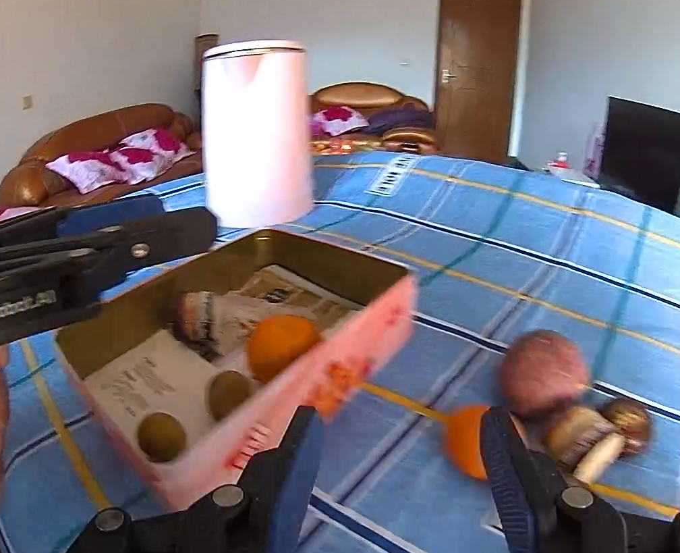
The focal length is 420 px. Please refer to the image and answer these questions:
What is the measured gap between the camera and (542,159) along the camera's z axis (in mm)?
3298

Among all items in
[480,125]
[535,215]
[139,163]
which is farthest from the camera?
[480,125]

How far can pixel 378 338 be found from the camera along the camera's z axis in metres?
0.239

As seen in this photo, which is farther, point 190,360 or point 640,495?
point 190,360

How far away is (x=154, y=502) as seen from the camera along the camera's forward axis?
0.544ft

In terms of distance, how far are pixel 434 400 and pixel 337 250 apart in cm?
13.3

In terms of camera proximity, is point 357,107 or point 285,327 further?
point 357,107

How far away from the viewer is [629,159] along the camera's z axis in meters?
1.524

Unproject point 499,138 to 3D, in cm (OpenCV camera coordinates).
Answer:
(170.3, -154.9, 415.1)

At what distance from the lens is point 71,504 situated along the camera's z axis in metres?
0.156

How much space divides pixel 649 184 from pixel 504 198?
1.471 meters

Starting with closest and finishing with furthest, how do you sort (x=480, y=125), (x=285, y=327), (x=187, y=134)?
(x=285, y=327), (x=187, y=134), (x=480, y=125)

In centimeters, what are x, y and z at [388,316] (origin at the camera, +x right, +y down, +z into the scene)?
(2.8, 2.3, 24.1)

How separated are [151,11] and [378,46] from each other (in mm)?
2334

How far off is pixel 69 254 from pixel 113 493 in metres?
0.135

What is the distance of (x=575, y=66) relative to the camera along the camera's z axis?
7.948 feet

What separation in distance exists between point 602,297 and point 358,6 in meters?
4.341

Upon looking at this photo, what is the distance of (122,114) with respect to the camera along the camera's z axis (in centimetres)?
272.1

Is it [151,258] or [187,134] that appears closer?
[151,258]

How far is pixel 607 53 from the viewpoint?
6.280 ft

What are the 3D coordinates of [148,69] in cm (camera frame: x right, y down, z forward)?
(-188.6, -197.8, 332.1)

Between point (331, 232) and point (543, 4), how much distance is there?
4.049 m

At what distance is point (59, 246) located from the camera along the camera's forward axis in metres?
0.109
